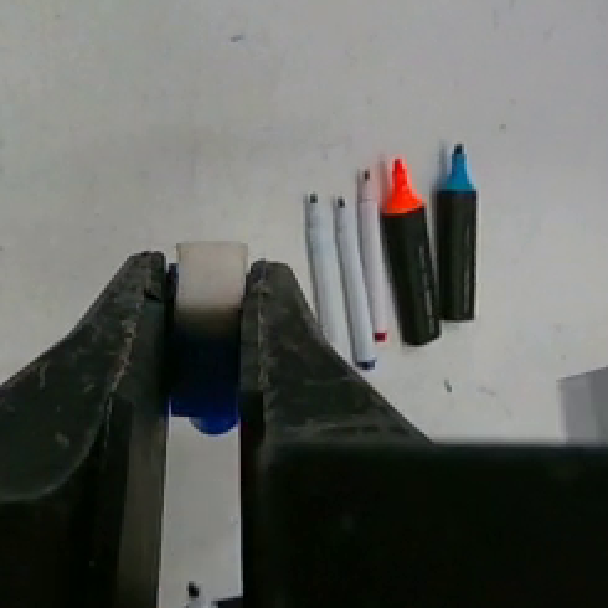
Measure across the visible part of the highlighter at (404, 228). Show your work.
Real size ≈ 9.9 cm
Edges: (395, 160), (421, 344)
Size in pixels = √((421 − 395)² + (344 − 160)²) = 186 px
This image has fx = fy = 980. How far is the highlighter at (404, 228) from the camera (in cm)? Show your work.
Distance = focal length × real size ÷ size in pixels = 980 × 9.9 ÷ 186 = 52.2 cm
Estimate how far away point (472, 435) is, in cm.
56.0
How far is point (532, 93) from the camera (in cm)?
63.2
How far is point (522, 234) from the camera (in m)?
0.612
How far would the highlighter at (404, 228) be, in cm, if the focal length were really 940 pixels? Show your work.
Distance = focal length × real size ÷ size in pixels = 940 × 9.9 ÷ 186 = 50.0 cm
